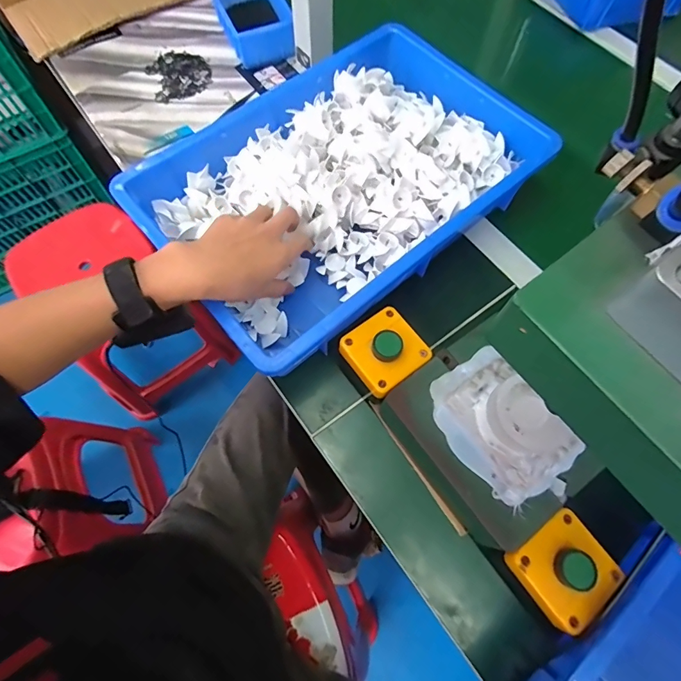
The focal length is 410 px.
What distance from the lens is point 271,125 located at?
0.52 meters

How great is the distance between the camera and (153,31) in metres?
0.66

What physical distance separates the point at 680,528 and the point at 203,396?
3.849ft

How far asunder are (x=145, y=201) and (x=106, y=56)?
334 millimetres

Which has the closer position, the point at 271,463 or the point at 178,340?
the point at 271,463

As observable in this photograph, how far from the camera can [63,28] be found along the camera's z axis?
715 mm

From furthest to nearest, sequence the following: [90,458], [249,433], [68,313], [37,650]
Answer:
[90,458], [249,433], [68,313], [37,650]

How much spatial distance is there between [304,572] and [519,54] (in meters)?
1.08

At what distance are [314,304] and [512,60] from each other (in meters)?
0.80

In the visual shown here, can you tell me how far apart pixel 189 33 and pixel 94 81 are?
18.1 cm

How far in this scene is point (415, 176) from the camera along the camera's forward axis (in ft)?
1.58

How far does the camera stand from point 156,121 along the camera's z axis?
588 mm

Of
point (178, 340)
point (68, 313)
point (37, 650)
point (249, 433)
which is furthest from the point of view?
point (178, 340)

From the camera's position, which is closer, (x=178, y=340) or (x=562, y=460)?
(x=562, y=460)

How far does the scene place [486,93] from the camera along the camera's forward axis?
51.5 cm

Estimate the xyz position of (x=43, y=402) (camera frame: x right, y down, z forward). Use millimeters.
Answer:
(-649, 135, 899)

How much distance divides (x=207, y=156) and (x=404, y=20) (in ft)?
5.34

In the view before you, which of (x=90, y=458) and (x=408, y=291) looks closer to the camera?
(x=408, y=291)

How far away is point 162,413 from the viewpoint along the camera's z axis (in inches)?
45.94

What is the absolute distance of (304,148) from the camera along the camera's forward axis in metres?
0.47

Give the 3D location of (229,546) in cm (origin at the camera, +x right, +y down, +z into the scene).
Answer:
(-14.2, 26.4, 52.6)

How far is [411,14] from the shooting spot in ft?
5.34

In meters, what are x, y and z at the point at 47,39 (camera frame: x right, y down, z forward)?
(-0.504, -0.517, 0.705)
